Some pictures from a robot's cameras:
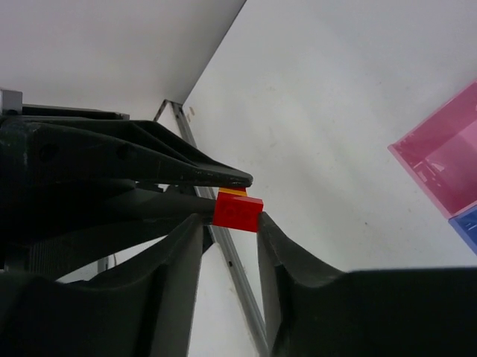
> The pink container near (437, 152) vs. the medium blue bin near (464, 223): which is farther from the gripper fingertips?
the pink container
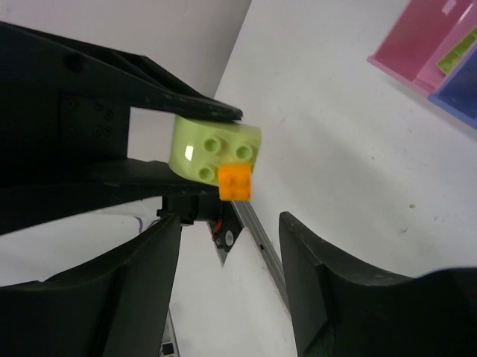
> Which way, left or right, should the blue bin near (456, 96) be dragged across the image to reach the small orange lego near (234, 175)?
left
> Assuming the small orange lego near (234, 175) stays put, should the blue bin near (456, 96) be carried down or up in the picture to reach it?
down
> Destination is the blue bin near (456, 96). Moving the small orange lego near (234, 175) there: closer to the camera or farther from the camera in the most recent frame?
farther
